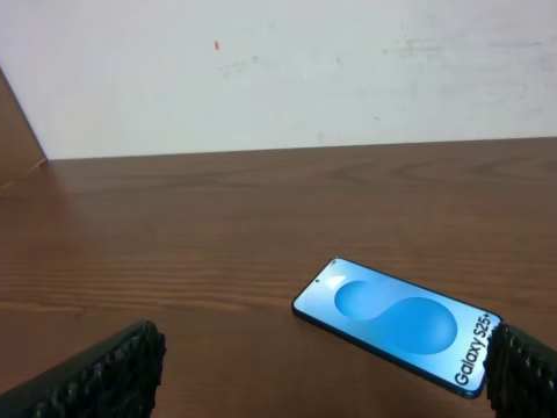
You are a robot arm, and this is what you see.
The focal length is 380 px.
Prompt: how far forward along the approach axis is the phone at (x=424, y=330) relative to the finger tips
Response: 146 mm

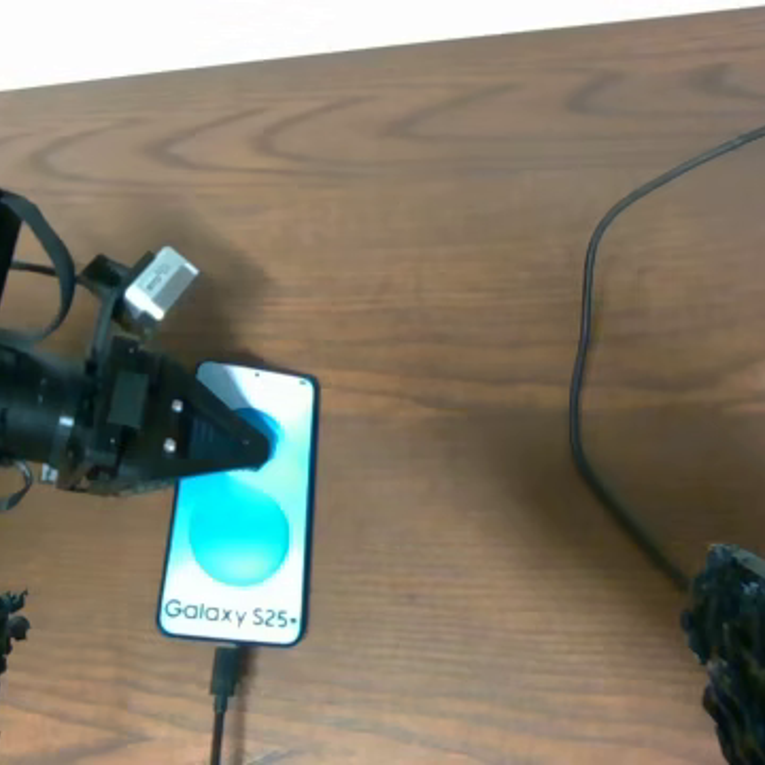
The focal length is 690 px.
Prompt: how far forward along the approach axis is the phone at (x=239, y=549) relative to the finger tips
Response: 229 mm

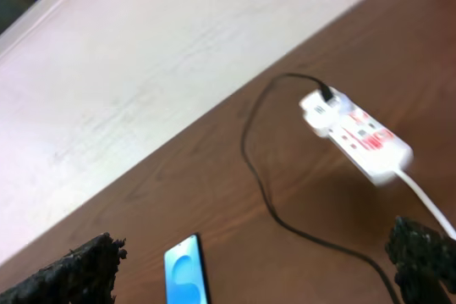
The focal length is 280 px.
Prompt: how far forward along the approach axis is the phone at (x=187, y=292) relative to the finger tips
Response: 211 mm

